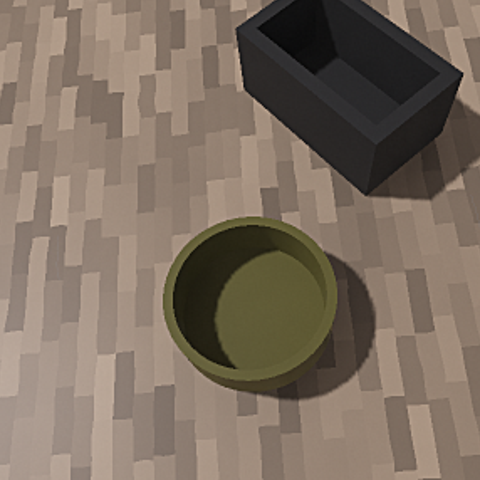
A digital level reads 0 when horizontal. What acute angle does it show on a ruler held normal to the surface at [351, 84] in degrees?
90°.
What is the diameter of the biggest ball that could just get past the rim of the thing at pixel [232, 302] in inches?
2.8 inches.
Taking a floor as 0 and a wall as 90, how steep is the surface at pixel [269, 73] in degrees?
90°.
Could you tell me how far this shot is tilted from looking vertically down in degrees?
27°.
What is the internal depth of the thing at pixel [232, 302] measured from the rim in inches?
1.0 inches.
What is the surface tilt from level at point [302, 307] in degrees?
0°.
